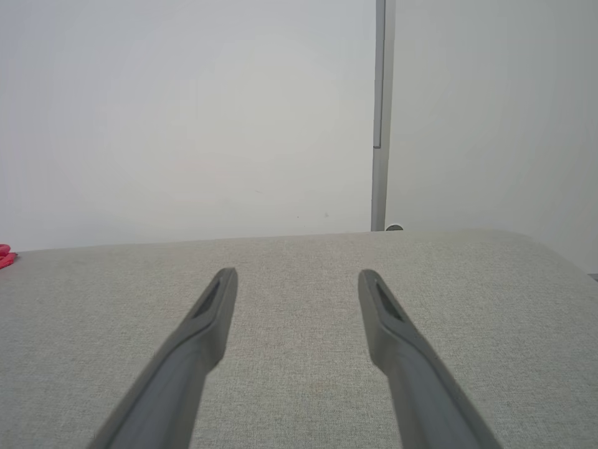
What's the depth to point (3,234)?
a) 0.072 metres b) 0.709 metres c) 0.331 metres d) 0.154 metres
b
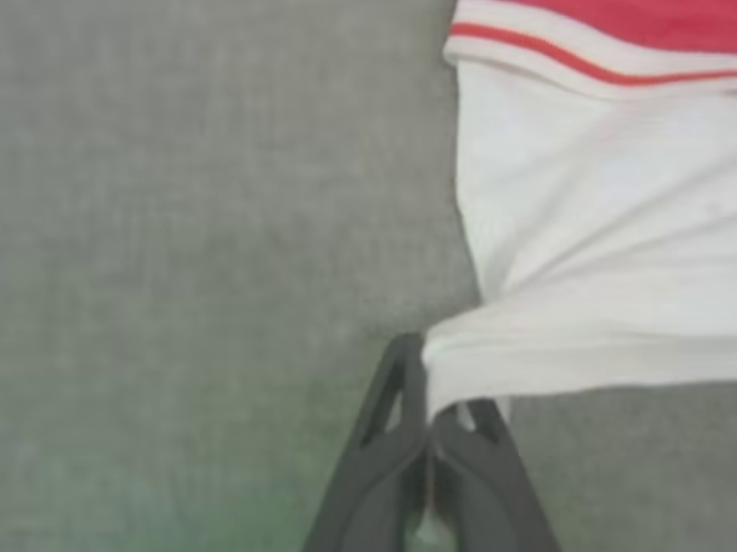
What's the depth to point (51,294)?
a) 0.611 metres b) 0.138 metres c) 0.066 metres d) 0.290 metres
b
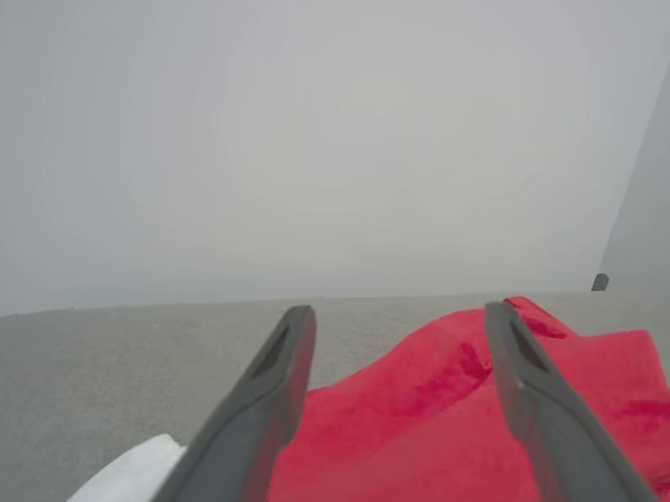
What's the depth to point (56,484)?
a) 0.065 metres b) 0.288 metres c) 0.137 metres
b
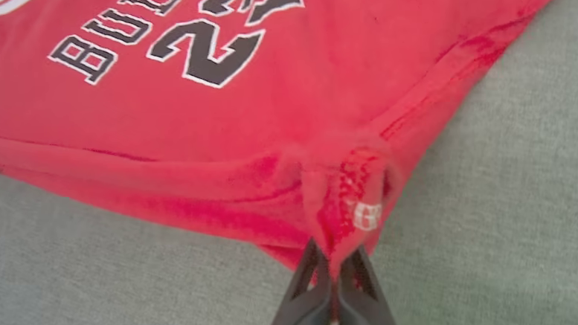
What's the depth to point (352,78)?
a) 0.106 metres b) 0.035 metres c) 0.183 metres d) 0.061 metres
c
